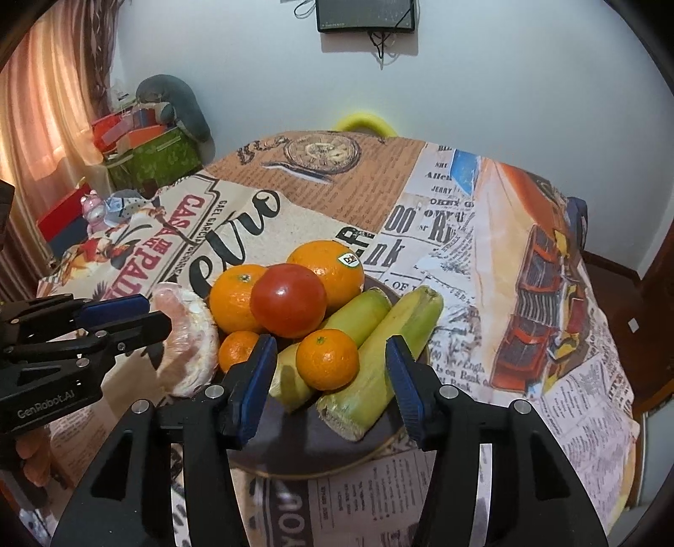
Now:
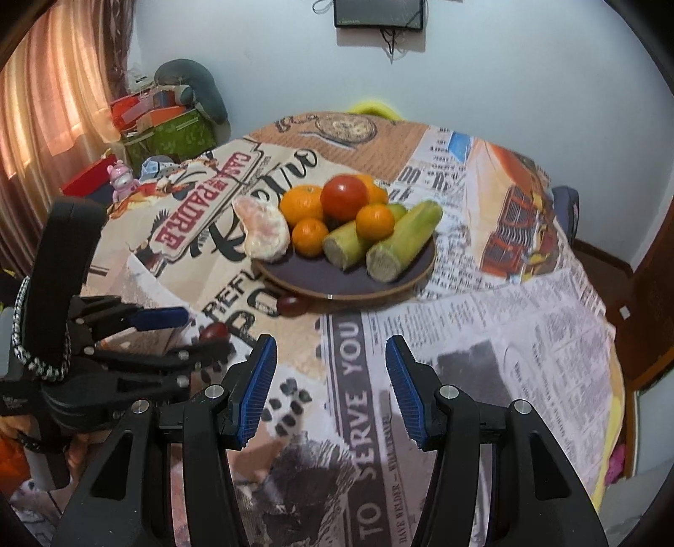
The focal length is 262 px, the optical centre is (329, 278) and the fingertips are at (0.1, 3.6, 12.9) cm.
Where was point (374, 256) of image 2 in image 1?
[326, 413]
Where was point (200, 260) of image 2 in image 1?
[131, 361]
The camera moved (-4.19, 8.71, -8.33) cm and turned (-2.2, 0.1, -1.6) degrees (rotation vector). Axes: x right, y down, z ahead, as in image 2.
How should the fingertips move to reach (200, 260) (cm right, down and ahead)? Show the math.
Match in image 1: (131, 361)
Lens distortion: too large to triangulate
Depth by eye ~ 26.8 cm
Right of the camera ~ -14.5 cm
Down from the camera ~ -2.1 cm
From the fingertips = (right, down, depth) - fingertips = (-14.5, -2.1, 26.8) - (0.1, 3.6, 12.9) = (-14.6, -5.7, 13.9) cm
Between the fingers? no
